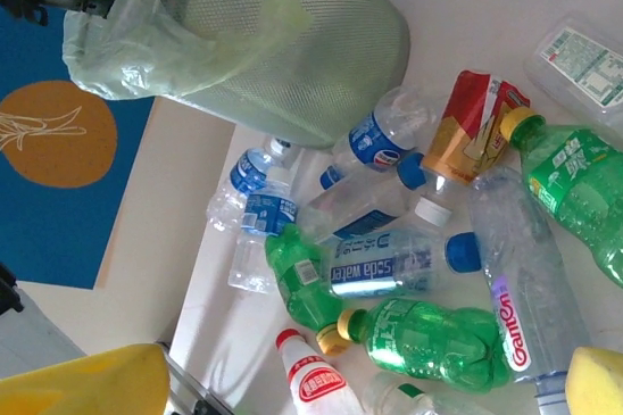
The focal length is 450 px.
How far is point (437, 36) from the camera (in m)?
0.495
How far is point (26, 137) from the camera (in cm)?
64.0
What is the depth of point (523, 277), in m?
0.301
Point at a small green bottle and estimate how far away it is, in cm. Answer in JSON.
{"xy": [293, 258], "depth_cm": 48.3}
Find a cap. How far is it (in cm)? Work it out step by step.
Pixel: (460, 248)
Edge pixels: (458, 234), (465, 271)
Size in pixels = sqrt((465 - 458)**2 + (271 - 234)**2) = 38 px
Physical size ~ 3.0 cm
Depth = focal length * physical size / size in pixels = 450 * 3.0 / 38 = 35.5 cm
